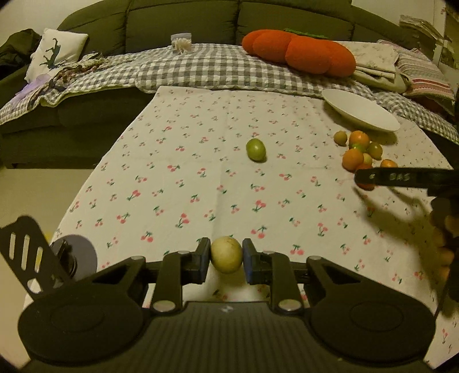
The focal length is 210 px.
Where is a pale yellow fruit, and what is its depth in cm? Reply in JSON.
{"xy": [227, 254], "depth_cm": 13.5}
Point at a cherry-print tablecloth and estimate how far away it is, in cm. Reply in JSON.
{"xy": [218, 184], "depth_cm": 27.0}
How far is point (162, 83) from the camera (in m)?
0.497
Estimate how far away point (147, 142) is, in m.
0.335
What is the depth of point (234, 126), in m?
0.377
